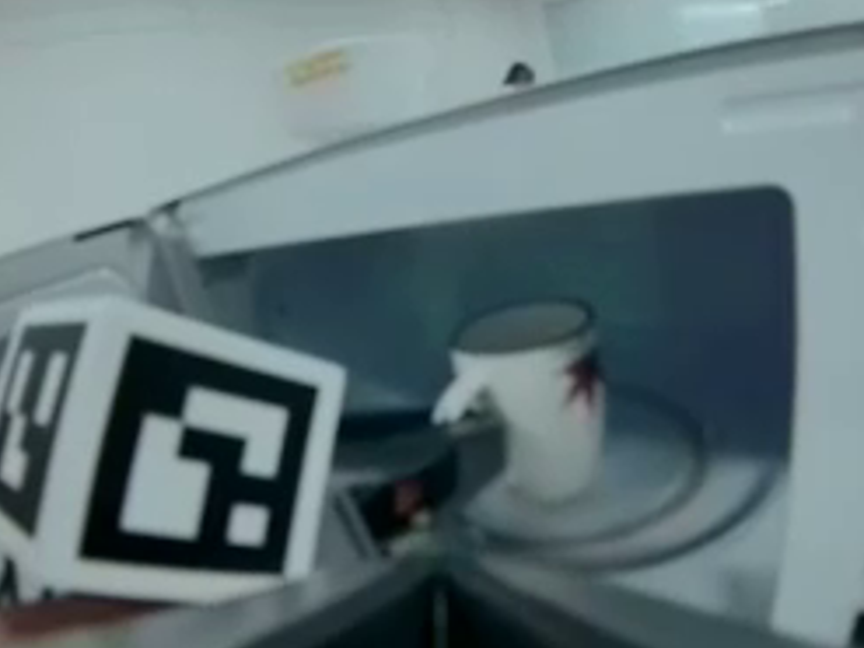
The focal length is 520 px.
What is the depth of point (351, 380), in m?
0.40
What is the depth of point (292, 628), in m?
0.07
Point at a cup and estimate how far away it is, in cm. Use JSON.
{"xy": [529, 394], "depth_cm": 24.0}
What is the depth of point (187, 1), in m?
2.77
